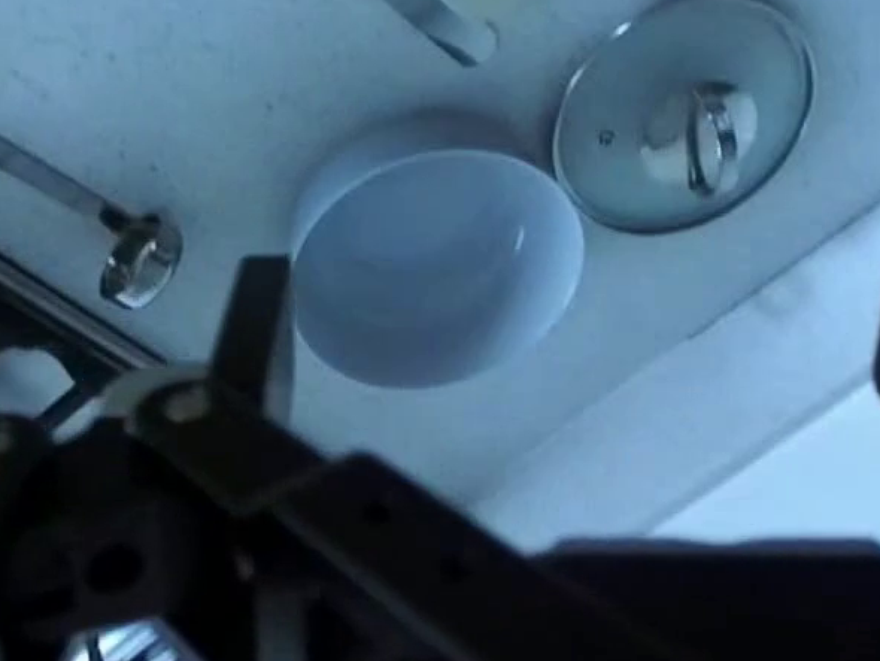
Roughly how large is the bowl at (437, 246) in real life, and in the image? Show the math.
Real size ≈ 16.9 cm
Edge pixels: (294, 251), (583, 251)
Size in pixels = 583 - 294 = 289 px
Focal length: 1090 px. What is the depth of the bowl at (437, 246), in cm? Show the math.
Distance from the camera = focal length × real size / size in pixels = 1090 × 16.9 / 289 = 63.7 cm
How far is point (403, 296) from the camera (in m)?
0.693
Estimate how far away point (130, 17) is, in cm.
57.3
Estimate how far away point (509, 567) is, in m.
0.085
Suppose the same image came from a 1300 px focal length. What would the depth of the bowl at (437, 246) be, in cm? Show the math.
Distance from the camera = focal length × real size / size in pixels = 1300 × 16.9 / 289 = 76.0 cm
